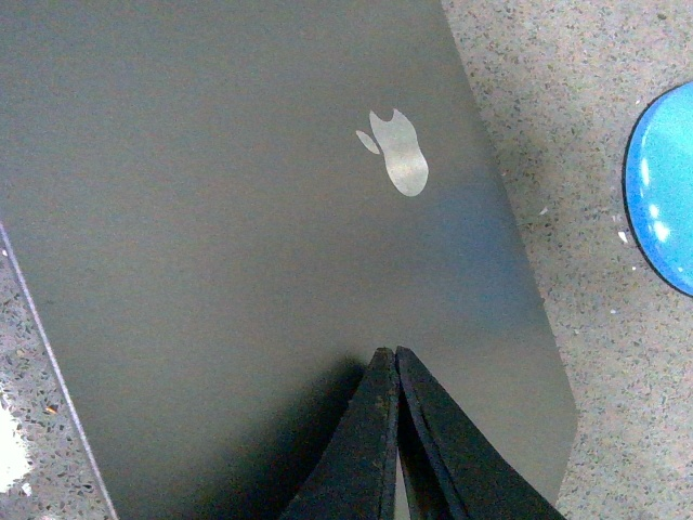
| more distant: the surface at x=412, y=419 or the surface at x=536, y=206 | The surface at x=536, y=206 |
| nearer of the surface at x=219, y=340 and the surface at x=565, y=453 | The surface at x=219, y=340 |
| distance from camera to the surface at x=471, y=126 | 8.2 inches |
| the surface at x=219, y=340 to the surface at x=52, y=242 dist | 1.2 inches |
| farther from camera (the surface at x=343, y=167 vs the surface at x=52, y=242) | The surface at x=343, y=167 |
